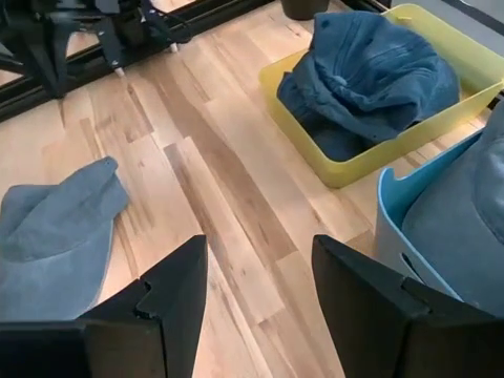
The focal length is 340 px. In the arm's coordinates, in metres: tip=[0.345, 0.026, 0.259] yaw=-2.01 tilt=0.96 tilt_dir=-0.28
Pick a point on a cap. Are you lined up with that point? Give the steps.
Cap: pixel (54, 227)
Where the gripper would land if it went straight down: (306, 357)
Gap right in the picture ≈ -0.259 m
Gap up in the picture ≈ 0.128 m
Picture right, in the arm's axes = (cos(yaw), sin(yaw)) = (cos(-2.01), sin(-2.01)) = (-0.425, -0.905)
Picture up, in the arm's axes = (-sin(yaw), cos(yaw)) = (0.905, -0.425)
Move = gap right × picture right + gap up × picture up = -0.259 × (-0.425, -0.905) + 0.128 × (0.905, -0.425) = (0.226, 0.180) m
New position = tip + move = (0.345, 0.026) + (0.226, 0.180) = (0.571, 0.206) m
Distance to move = √(0.226² + 0.180²) = 0.289 m
Lined up (within 0.02 m)? 0.289 ≥ 0.02, so no
